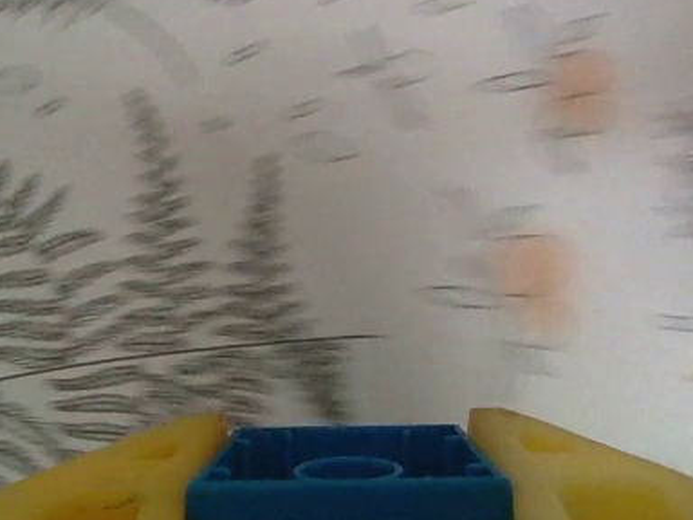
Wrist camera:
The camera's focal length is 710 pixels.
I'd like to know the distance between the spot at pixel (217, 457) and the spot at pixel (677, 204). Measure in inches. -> 3.6 in
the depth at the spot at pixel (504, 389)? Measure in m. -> 0.122 m
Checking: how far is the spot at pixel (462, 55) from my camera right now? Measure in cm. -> 12.9 cm
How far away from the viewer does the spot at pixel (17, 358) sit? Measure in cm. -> 12.3 cm
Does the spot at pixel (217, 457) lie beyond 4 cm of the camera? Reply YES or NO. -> YES
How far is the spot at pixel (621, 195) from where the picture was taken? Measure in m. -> 0.126 m
